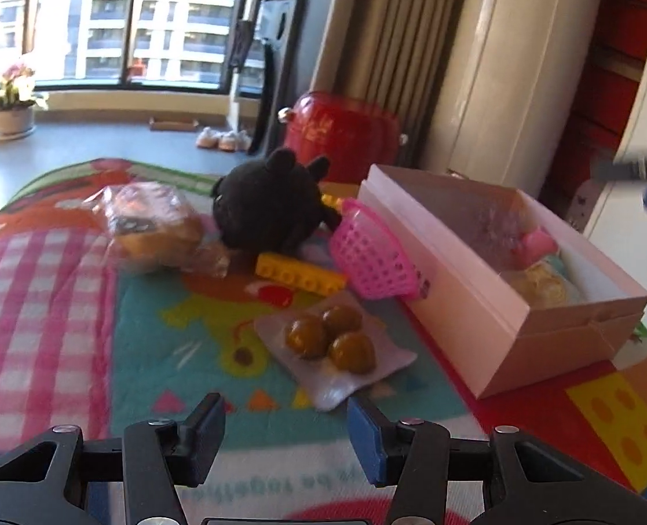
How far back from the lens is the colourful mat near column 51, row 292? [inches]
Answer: 8.9in
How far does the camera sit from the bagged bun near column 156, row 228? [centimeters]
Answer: 25.2cm
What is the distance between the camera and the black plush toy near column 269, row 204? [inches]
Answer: 11.3in
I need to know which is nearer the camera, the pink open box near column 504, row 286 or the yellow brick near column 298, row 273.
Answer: the pink open box
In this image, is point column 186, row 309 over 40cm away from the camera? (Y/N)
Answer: N
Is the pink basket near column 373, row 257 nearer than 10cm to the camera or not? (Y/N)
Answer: N
